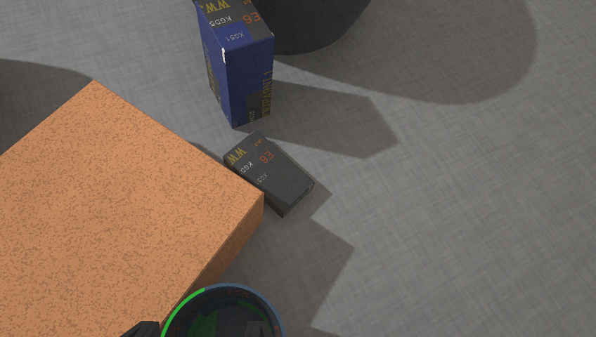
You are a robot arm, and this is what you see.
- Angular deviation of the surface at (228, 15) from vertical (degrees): 90
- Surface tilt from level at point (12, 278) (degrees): 0
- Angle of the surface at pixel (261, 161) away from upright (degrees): 90
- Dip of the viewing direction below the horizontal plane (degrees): 64
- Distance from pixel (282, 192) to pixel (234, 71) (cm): 8.1
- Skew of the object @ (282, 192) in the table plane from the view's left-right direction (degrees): 43
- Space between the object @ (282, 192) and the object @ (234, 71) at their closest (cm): 1.3
